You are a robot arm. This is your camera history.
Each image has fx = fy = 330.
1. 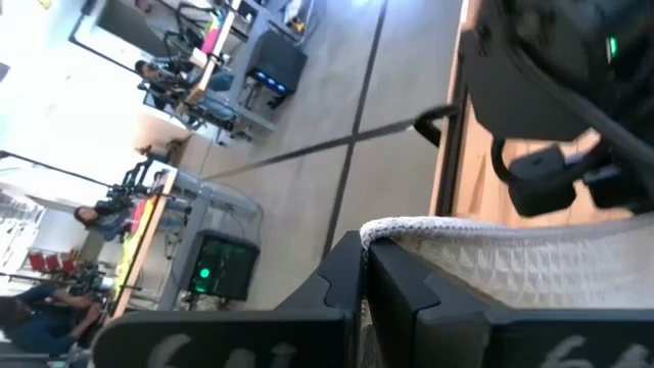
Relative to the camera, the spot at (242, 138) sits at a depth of 4.13 m.
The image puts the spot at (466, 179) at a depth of 0.56 m.
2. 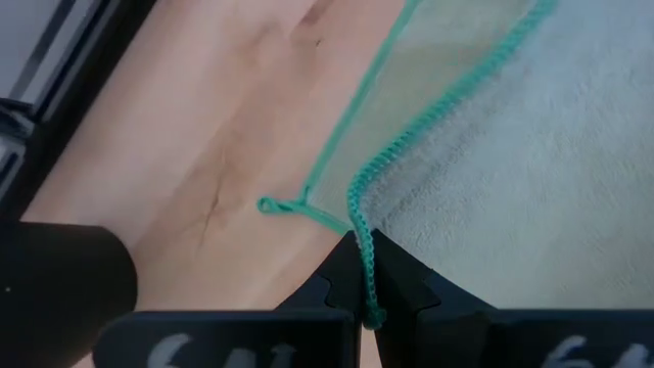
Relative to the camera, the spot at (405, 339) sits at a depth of 0.07 m.
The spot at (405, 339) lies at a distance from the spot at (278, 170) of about 0.14 m.
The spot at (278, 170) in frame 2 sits 0.19 m from the camera.
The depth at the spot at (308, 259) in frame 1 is 2.25 m.
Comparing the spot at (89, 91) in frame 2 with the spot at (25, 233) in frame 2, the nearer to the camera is the spot at (25, 233) in frame 2.
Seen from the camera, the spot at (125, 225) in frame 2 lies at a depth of 0.23 m.
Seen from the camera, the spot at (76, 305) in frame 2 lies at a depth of 0.17 m.
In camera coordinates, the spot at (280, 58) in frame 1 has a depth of 3.37 m.
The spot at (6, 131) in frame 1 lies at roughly 3.70 m from the camera.
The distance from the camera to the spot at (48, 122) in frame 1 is 3.92 m.
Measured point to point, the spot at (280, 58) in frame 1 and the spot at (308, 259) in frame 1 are 2.15 m apart.
